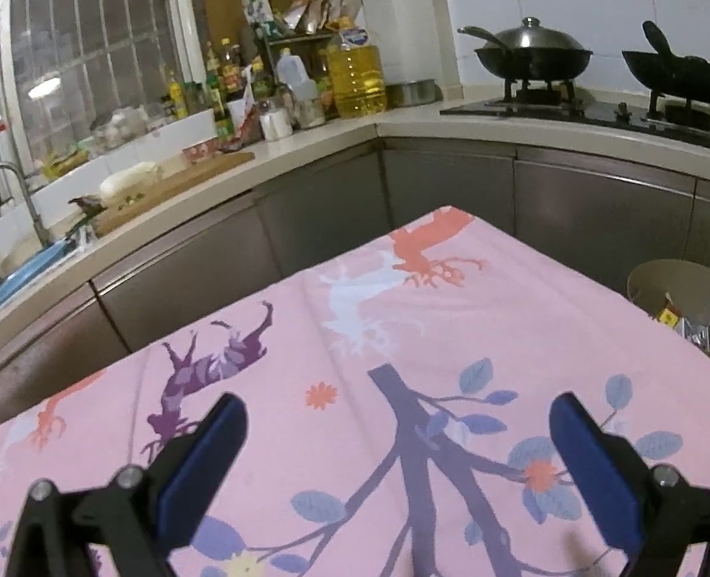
### depth check: the spot at (562, 493) vs the white counter seen at (572, 136), which is farther
white counter seen at (572, 136)

### At which pixel can you see a pink tablecloth, and how far away, in metres?
(368, 352), 0.362 meters

### Point to the oil jug, then give the depth in metres.
(356, 79), 1.006 meters

### the spot at (215, 323) or the spot at (138, 211) nearer to camera
spot at (215, 323)

